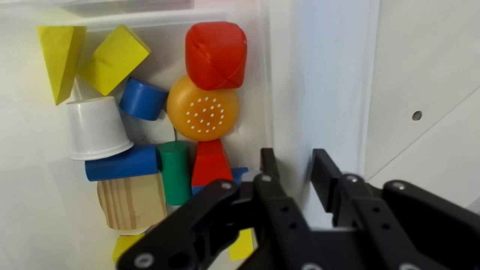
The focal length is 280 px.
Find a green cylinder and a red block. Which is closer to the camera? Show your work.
Green cylinder: at (175, 174), depth: about 26.8 cm
Red block: at (216, 56), depth: about 21.0 cm
Depths: 21.0 < 26.8
Closer: red block
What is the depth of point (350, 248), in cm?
8.7
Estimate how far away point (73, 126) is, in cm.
21.9
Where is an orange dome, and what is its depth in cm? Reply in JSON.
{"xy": [204, 108], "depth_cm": 25.7}
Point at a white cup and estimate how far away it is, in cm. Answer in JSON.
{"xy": [98, 128], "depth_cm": 22.2}
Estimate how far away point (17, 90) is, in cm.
24.0
